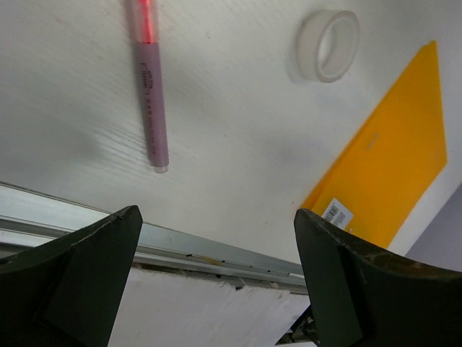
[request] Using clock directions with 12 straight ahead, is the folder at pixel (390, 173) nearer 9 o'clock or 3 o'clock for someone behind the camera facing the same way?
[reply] 3 o'clock
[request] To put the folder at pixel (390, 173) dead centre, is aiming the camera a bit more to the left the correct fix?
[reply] no
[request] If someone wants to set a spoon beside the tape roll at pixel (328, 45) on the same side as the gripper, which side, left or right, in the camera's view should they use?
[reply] left
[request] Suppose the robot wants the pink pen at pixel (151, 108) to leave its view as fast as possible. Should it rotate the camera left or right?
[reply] right
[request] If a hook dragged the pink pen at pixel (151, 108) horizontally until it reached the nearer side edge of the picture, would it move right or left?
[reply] left
